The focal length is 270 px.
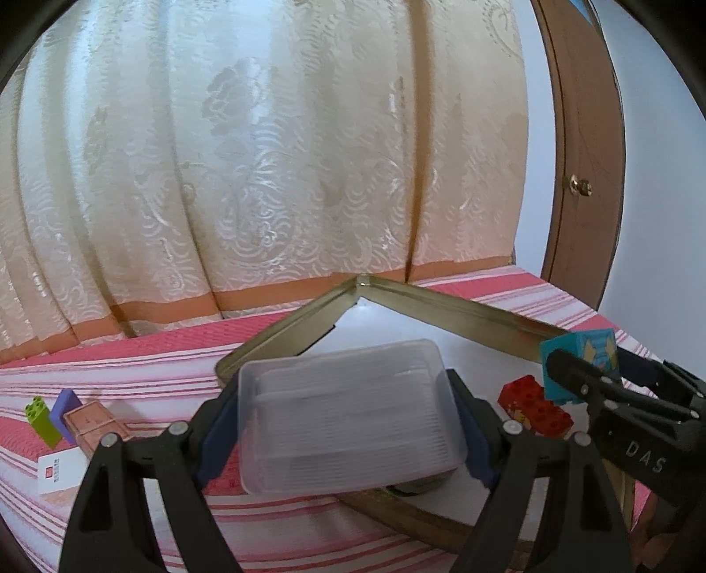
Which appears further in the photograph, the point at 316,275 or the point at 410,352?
the point at 316,275

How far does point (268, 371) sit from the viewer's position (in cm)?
9.7

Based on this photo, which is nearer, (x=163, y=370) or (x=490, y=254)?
(x=163, y=370)

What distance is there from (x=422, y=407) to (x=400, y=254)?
12.00 inches

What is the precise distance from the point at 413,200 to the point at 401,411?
12.22 inches

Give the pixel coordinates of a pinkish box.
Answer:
(95, 425)

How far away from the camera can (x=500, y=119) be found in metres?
0.29

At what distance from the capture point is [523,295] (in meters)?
0.36

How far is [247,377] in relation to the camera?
96 mm

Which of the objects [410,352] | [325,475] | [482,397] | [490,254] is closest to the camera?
[325,475]

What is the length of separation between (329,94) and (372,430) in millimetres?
337

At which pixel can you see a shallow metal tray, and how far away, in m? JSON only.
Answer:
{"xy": [462, 308], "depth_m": 0.250}

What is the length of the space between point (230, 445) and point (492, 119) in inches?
18.19

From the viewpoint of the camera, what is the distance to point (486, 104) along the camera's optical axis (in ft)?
0.89

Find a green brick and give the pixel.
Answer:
(41, 416)

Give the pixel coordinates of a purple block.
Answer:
(64, 407)

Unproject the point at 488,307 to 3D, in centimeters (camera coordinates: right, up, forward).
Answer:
(13.7, -0.6, 23.2)

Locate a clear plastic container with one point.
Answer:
(349, 412)

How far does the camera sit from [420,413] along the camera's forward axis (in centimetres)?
8.6

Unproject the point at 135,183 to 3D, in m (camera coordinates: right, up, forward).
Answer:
(-0.221, 0.124, 0.199)

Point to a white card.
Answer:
[57,474]

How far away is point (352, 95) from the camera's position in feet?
0.82

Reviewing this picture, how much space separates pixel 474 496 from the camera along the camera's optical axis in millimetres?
121
